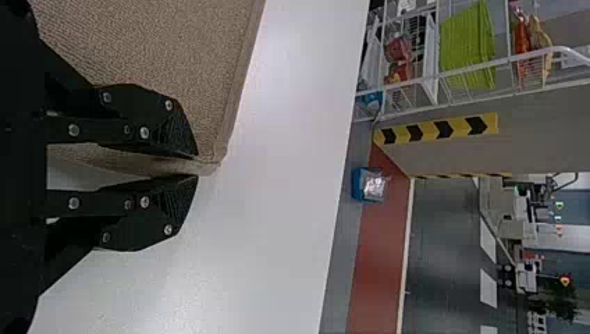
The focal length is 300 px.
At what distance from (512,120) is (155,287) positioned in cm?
207.1

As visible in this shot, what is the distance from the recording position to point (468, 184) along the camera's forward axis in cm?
494.5

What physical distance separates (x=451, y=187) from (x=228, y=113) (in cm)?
447.5

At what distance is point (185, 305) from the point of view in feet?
0.685

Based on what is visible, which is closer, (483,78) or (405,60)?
(483,78)

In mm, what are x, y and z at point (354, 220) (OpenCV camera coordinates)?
(356, 358, 1973)

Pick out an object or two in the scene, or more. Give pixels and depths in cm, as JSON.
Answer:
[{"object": "towel", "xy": [160, 48], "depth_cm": 20.4}]

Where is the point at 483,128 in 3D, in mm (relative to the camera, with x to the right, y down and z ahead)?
(1132, -228, 1847)

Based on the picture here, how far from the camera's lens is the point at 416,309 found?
2830 millimetres

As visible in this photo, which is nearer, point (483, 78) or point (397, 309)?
point (483, 78)

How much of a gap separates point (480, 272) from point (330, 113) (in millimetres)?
6193

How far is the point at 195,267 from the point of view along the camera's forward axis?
8.50 inches

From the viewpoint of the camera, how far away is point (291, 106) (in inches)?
12.15

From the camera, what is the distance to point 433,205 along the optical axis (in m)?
3.462

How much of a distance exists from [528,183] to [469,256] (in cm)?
422.7

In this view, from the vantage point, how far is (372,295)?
2.093 metres

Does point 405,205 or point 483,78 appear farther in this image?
point 405,205

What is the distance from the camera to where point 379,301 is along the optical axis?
2175 mm
